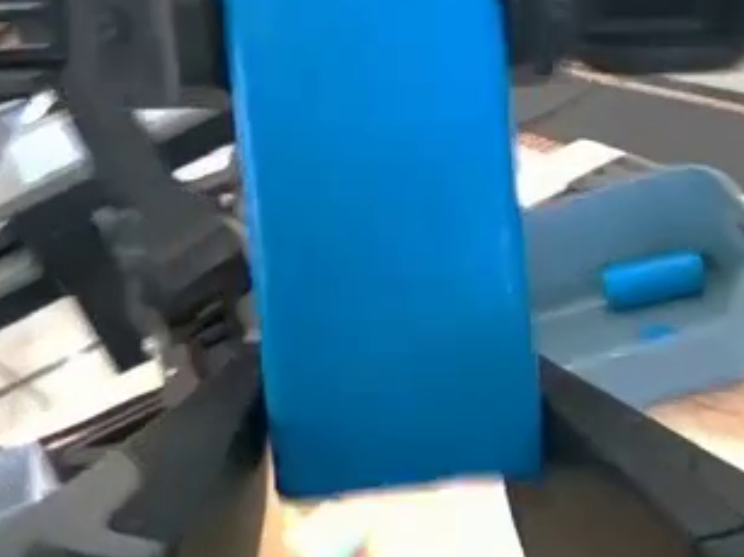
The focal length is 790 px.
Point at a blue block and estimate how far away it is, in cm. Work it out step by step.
Pixel: (362, 8)
Edge pixels: (248, 222), (514, 196)
Size in the image = √((514 - 248)² + (222 - 196)²) = 267 px
Physical size ≈ 3.0 cm
Distance = focal length × physical size / size in the image = 790 × 3.0 / 267 = 8.9 cm
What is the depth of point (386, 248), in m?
0.087
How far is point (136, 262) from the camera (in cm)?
53.9
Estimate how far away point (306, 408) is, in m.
0.088
